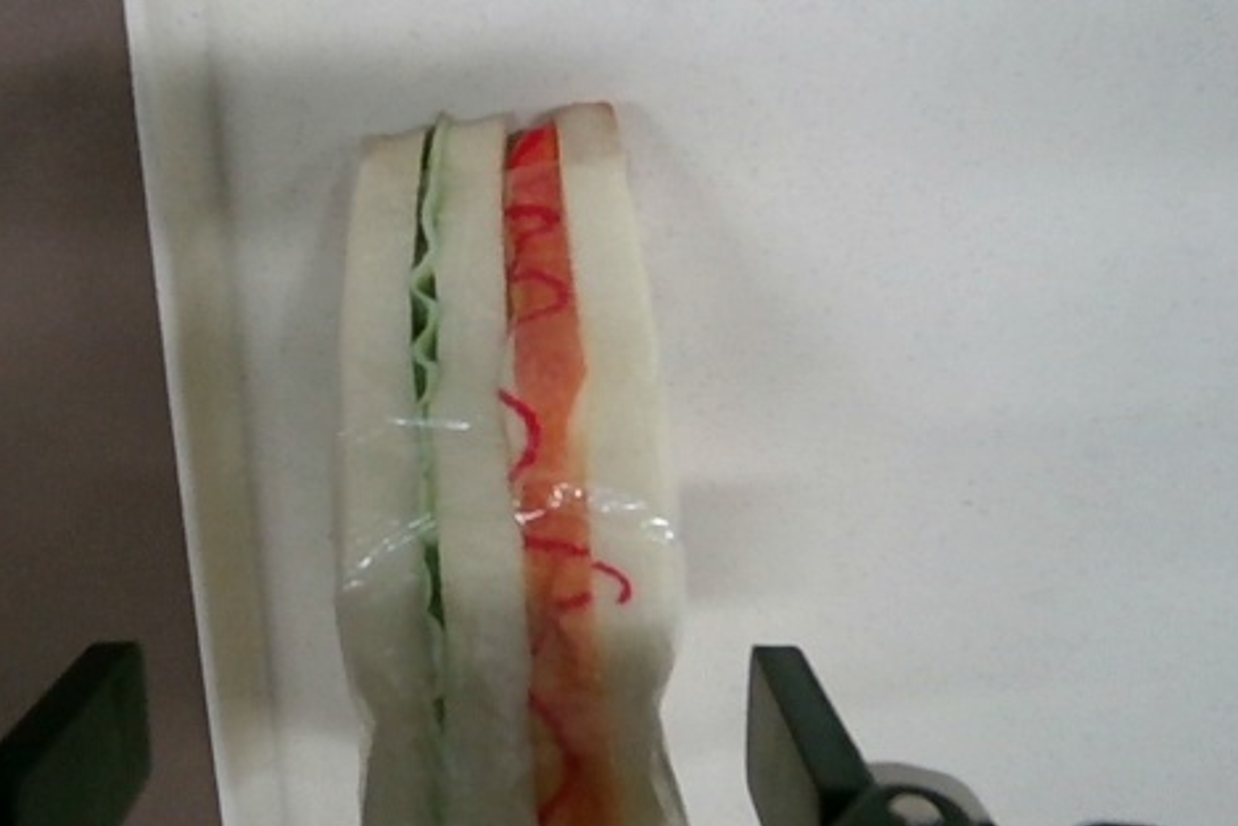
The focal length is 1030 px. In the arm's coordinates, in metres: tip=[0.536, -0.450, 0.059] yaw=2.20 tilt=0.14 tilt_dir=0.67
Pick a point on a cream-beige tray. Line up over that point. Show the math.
Cream-beige tray: pixel (948, 215)
Where the gripper would land: (456, 660)
Error right in the image: about 0.094 m
Error up in the image: about 0.061 m
Image right, in the arm's axes = (cos(yaw), sin(yaw)) = (cos(2.20), sin(2.20)) = (-0.589, 0.808)
Image up, in the arm's axes = (-sin(yaw), cos(yaw)) = (-0.808, -0.589)
Move = error right * image right + error up * image up = 0.094 * (-0.589, 0.808) + 0.061 * (-0.808, -0.589) = (-0.105, 0.040) m
New position = tip + move = (0.536, -0.450) + (-0.105, 0.040) = (0.431, -0.410) m
Distance to move = sqrt((-0.105)^2 + 0.040^2) = 0.112 m
Lined up to begin with (within 0.02 m)? 0.112 >= 0.02, so no
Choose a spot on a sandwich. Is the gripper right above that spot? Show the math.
Sandwich: pixel (513, 428)
Where the gripper would land: (456, 660)
Error right in the image: about 0.009 m
Error up in the image: about 0.038 m
Image right, in the arm's axes = (cos(yaw), sin(yaw)) = (cos(2.20), sin(2.20)) = (-0.589, 0.808)
Image up, in the arm's axes = (-sin(yaw), cos(yaw)) = (-0.808, -0.589)
Move = error right * image right + error up * image up = 0.009 * (-0.589, 0.808) + 0.038 * (-0.808, -0.589) = (-0.036, -0.015) m
New position = tip + move = (0.536, -0.450) + (-0.036, -0.015) = (0.500, -0.465) m
Distance to move = sqrt((-0.036)^2 + (-0.015)^2) = 0.039 m
Lined up (within 0.02 m)? 0.039 >= 0.02, so no
